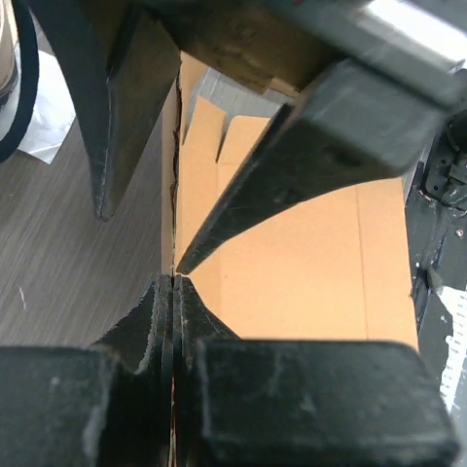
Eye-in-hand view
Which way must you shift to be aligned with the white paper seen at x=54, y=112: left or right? left
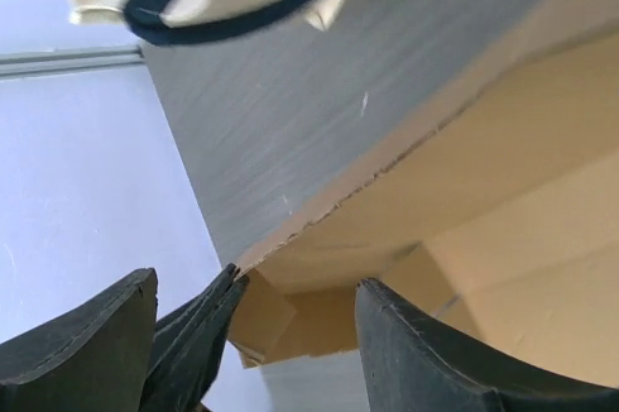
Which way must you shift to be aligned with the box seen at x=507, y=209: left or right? right
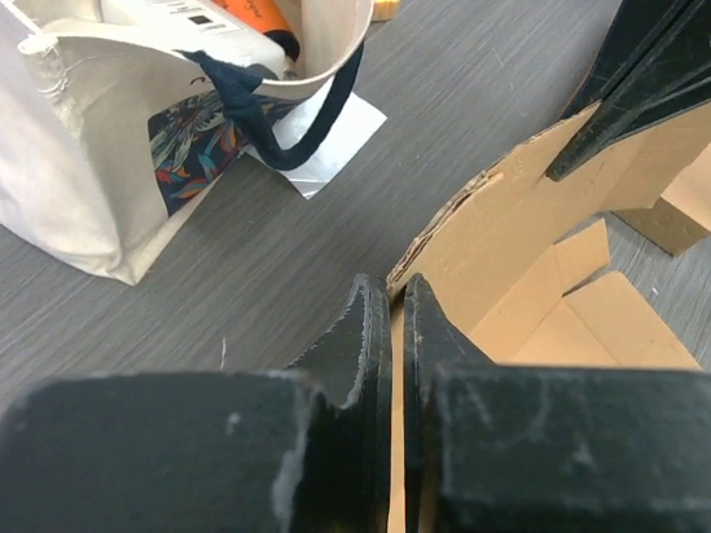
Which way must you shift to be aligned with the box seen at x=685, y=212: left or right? right
